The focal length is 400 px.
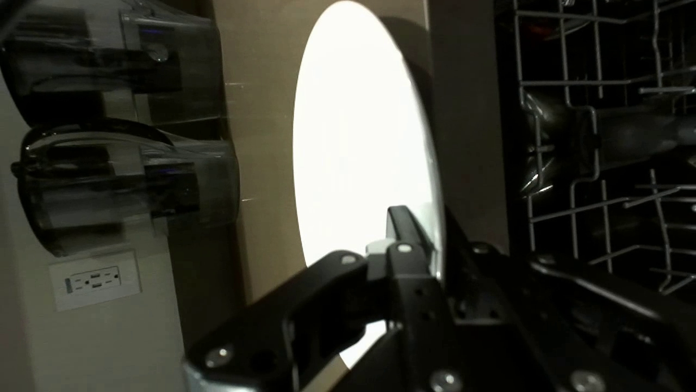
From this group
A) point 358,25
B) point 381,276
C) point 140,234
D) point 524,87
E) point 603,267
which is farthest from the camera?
point 140,234

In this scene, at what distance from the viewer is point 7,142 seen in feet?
2.000

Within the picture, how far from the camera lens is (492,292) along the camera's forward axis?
0.343ft

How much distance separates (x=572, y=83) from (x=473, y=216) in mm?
239

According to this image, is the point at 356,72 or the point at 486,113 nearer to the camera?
the point at 486,113

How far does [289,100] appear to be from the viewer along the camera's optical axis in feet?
1.158

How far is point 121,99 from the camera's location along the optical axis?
574 millimetres

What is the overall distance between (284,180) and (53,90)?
372 mm

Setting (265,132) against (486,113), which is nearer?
(486,113)

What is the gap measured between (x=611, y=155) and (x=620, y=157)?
0.010m

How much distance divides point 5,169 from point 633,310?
79.0 centimetres

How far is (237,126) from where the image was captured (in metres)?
0.554

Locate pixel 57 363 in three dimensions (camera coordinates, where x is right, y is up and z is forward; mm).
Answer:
(-478, -272, 651)

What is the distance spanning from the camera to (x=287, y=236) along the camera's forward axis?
417 mm

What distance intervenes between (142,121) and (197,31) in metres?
0.160

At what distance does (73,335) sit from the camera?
65.8cm

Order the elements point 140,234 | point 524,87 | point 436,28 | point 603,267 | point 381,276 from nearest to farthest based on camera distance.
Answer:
point 381,276
point 436,28
point 524,87
point 603,267
point 140,234

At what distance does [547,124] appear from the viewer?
13.90 inches

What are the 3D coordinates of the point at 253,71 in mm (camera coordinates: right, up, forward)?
(-109, 140, 447)

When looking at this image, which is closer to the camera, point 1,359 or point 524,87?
point 524,87

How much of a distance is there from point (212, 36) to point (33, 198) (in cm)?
31.0

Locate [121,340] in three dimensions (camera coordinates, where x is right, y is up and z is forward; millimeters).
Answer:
(-395, -247, 688)

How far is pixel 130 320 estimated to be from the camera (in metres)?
0.692
